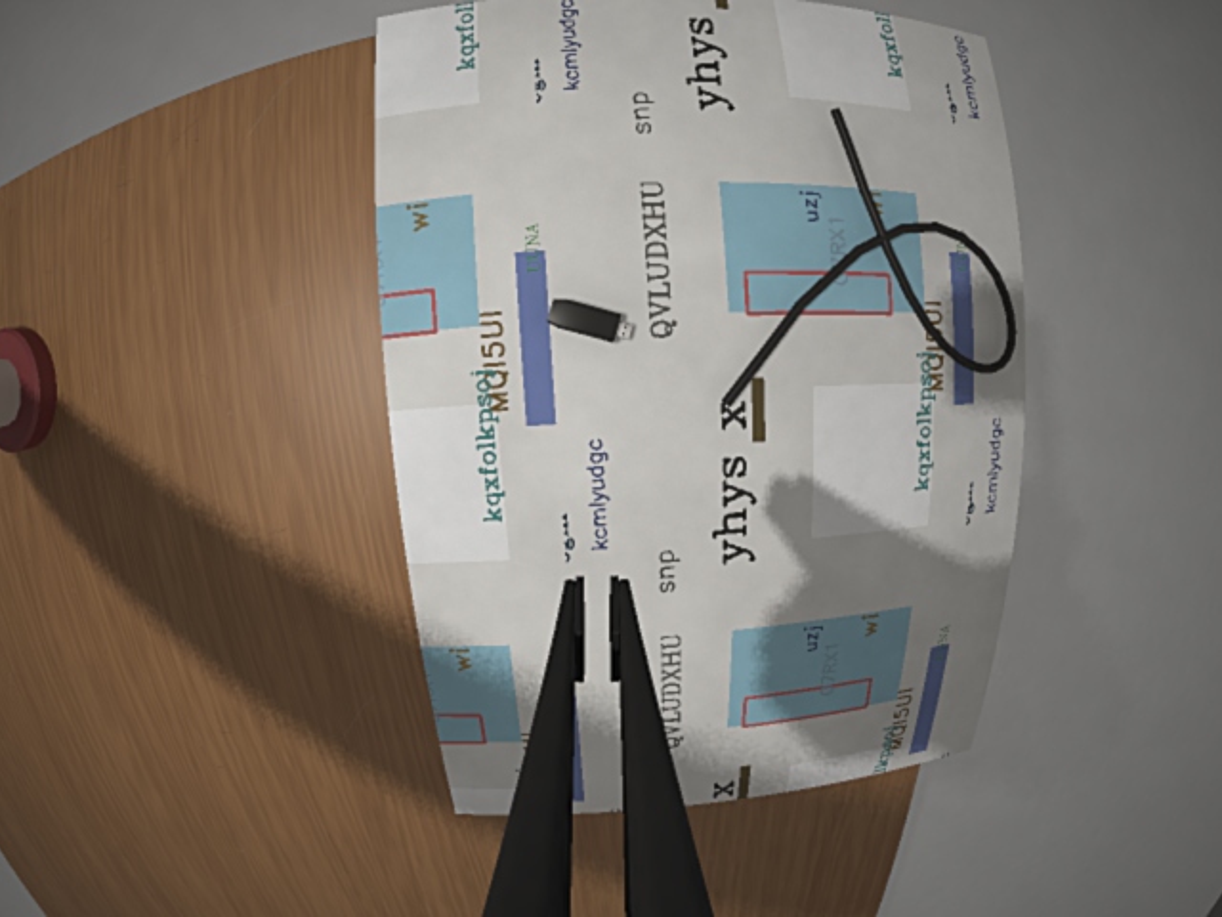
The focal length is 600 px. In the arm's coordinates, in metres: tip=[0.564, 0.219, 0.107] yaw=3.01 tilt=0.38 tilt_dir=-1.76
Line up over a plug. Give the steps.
Plug: pixel (587, 319)
Where the gripper would land: (588, 462)
Gap right in the image ≈ 0.000 m
Gap up in the image ≈ 0.074 m
Image right, in the arm's axes = (cos(yaw), sin(yaw)) = (cos(3.01), sin(3.01)) = (-0.991, 0.131)
Image up, in the arm's axes = (-sin(yaw), cos(yaw)) = (-0.131, -0.991)
Move = gap right × image right + gap up × image up = 0.000 × (-0.991, 0.131) + 0.074 × (-0.131, -0.991) = (-0.010, -0.073) m
Target = tip + move = (0.564, 0.219) + (-0.010, -0.073) = (0.554, 0.146) m
Distance to move = √((-0.010)² + (-0.073)²) = 0.074 m
Already lined up (within 0.02 m)? 0.074 ≥ 0.02, so no
